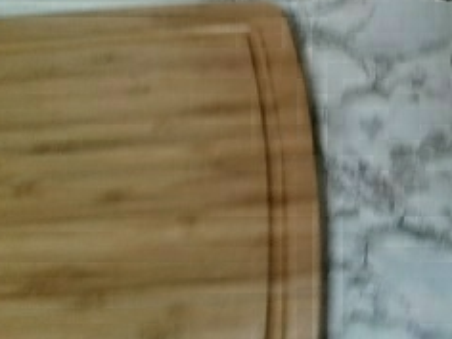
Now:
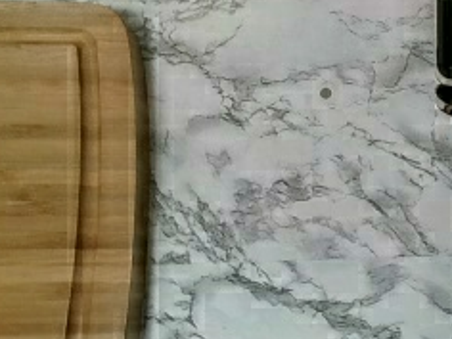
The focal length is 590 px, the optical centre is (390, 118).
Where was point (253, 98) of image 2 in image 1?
[393, 71]
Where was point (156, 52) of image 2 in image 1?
[307, 38]
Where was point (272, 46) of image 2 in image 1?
[404, 27]
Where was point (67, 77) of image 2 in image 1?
[242, 62]
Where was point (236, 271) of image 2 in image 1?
[401, 220]
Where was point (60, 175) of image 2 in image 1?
[247, 144]
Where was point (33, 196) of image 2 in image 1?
[226, 163]
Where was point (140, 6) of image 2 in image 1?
[287, 2]
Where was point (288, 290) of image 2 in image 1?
[447, 234]
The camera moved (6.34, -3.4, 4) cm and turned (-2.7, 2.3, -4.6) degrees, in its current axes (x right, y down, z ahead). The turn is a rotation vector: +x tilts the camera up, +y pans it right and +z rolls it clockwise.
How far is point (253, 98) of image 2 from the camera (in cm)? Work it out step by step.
Match in image 1: (393, 71)
Lens distortion: small
Corrected for the turn = (393, 71) rotated by (2.7, -2.3, 4.6) degrees = (374, 42)
Disparity in x = 374 - 253 = 121 px
Pixels from centre = 374 - 390 = -16 px
Depth = (focal length × move right - pixels from centre × move ahead) / disparity = (590 × 6.34 - (-16) × 4) / 121 = (3740.6 - (-64)) / 121 = 3804.6 / 121 = 31.4 cm
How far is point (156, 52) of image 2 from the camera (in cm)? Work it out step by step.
Match in image 1: (307, 38)
Lens distortion: small
Corrected for the turn = (307, 38) rotated by (2.7, -2.3, 4.6) degrees = (290, 1)
Disparity in x = 290 - 156 = 134 px
Pixels from centre = 290 - 390 = -100 px
Depth = (focal length × move right - pixels from centre × move ahead) / disparity = (590 × 6.34 - (-100) × 4) / 134 = (3740.6 - (-400)) / 134 = 4140.6 / 134 = 30.9 cm
